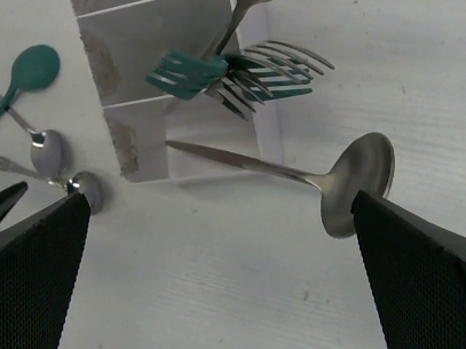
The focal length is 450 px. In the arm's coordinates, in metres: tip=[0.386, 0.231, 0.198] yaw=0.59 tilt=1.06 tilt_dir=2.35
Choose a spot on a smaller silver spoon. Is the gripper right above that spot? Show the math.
Smaller silver spoon: pixel (85, 183)
Where the gripper would land: (307, 201)
Gap right in the image ~ -0.175 m
Gap up in the image ~ 0.014 m
Image right, in the arm's axes = (cos(yaw), sin(yaw)) = (cos(0.59), sin(0.59)) = (0.831, 0.556)
Image up, in the arm's axes = (-sin(yaw), cos(yaw)) = (-0.556, 0.831)
Move = gap right * image right + gap up * image up = -0.175 * (0.831, 0.556) + 0.014 * (-0.556, 0.831) = (-0.153, -0.086) m
New position = tip + move = (0.386, 0.231) + (-0.153, -0.086) = (0.233, 0.145) m
Length of the move = sqrt((-0.153)**2 + (-0.086)**2) = 0.176 m
Lined up (within 0.02 m)? 0.176 >= 0.02, so no
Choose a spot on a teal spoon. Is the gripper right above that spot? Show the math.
Teal spoon: pixel (34, 71)
Where the gripper would land: (307, 201)
Gap right in the image ~ -0.234 m
Gap up in the image ~ 0.114 m
Image right, in the arm's axes = (cos(yaw), sin(yaw)) = (cos(0.59), sin(0.59)) = (0.831, 0.556)
Image up, in the arm's axes = (-sin(yaw), cos(yaw)) = (-0.556, 0.831)
Move = gap right * image right + gap up * image up = -0.234 * (0.831, 0.556) + 0.114 * (-0.556, 0.831) = (-0.258, -0.035) m
New position = tip + move = (0.386, 0.231) + (-0.258, -0.035) = (0.128, 0.196) m
Length of the move = sqrt((-0.258)**2 + (-0.035)**2) = 0.260 m
Lined up (within 0.02 m)? 0.260 >= 0.02, so no
